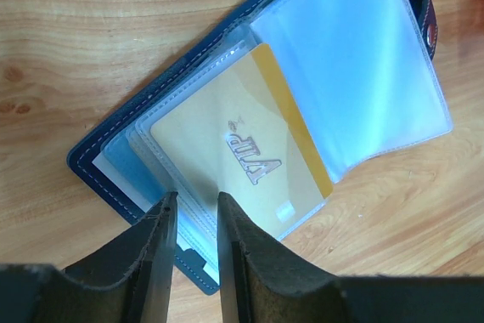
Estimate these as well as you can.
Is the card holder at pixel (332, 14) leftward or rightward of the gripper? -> Should be right.
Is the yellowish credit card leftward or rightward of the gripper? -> Should be right.
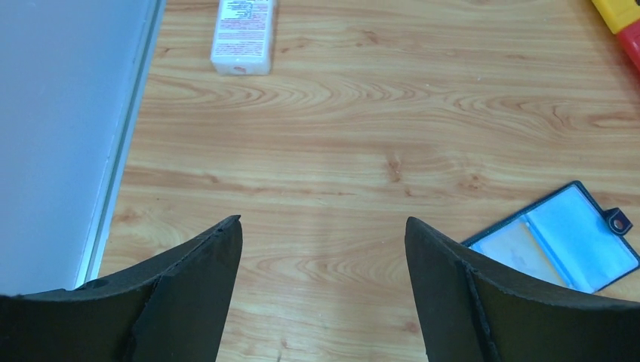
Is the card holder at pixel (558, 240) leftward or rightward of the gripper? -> Should be right.
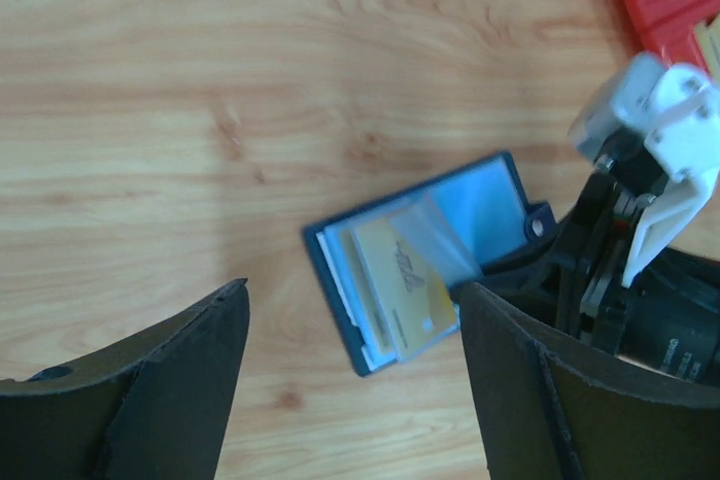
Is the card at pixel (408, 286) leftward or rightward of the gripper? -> Should be right.
